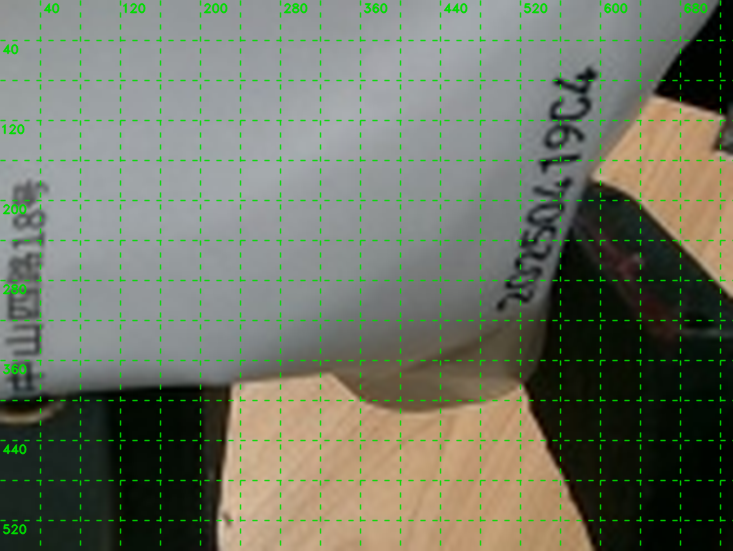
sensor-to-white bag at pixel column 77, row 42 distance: 7 cm
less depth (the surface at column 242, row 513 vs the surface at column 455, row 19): The surface at column 455, row 19
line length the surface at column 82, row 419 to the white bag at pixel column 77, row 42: 3 cm
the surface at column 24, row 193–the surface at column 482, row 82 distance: 3 cm
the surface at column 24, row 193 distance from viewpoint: 7 cm
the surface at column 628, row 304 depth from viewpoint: 8 cm
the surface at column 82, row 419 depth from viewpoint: 7 cm
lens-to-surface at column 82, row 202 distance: 7 cm
